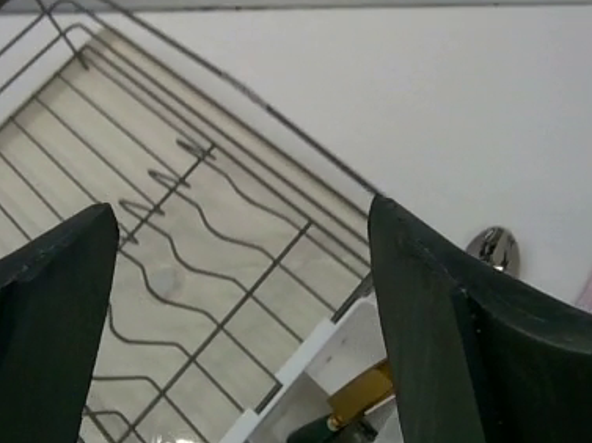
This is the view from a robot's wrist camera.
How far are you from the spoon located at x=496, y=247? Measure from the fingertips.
Approximately 34.6 cm
